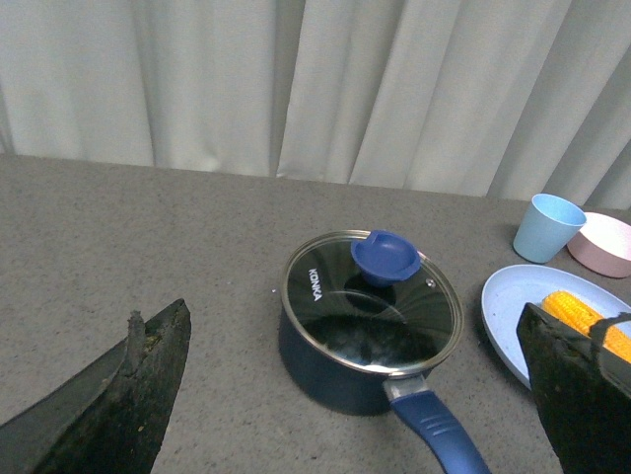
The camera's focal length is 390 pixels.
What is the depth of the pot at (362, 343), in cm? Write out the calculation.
Actual size ≈ 15.1 cm
Opposite edges: (289, 373), (454, 344)
Size in pixels = √((454 - 289)² + (373 - 344)²) = 168 px
Depth = focal length · actual size / size in pixels = 390 · 15.1 / 168 = 35.1 cm
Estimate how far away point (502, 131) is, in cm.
64.5
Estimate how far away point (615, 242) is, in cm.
63.2
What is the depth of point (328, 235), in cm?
41.4
